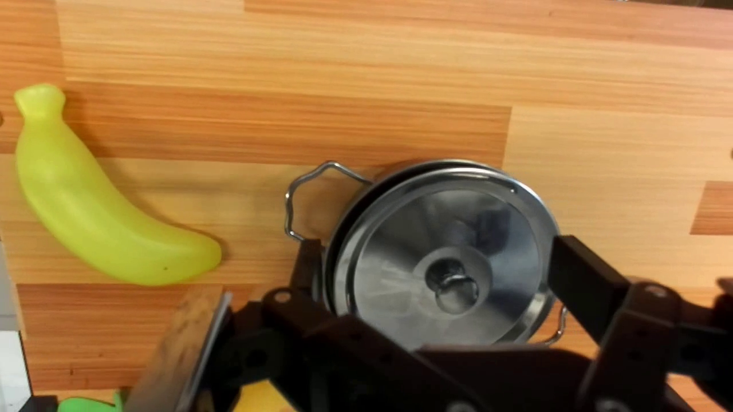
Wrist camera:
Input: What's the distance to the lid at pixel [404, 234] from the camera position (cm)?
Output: About 16.7 cm from the camera.
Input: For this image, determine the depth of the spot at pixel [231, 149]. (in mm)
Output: 183 mm from the camera.
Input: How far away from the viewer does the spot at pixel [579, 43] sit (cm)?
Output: The depth is 18.3 cm.
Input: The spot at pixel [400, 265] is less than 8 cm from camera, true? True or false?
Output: false
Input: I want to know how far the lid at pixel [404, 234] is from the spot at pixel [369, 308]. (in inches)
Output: Somewhere around 1.4 in.
